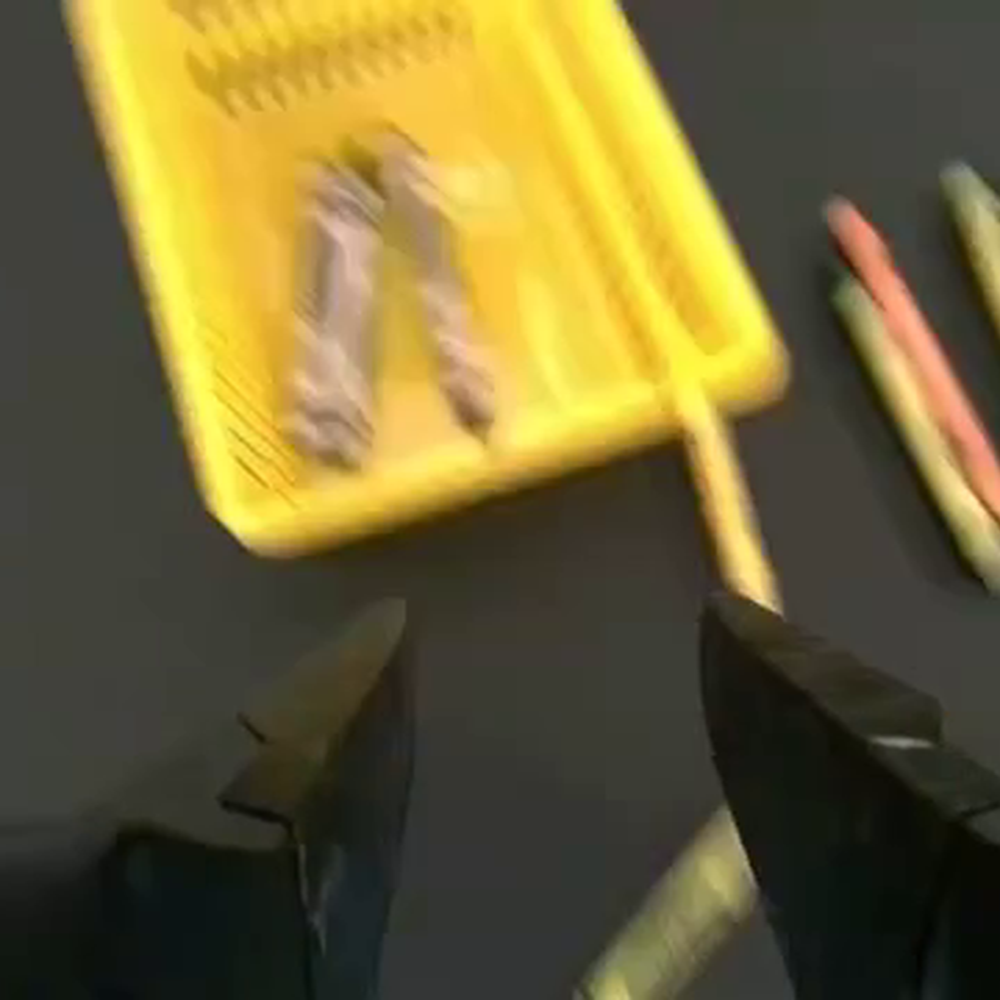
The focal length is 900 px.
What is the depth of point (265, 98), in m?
0.25
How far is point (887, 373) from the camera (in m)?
0.23
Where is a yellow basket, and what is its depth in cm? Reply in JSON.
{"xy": [234, 81], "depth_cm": 24.2}
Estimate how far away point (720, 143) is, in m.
0.26
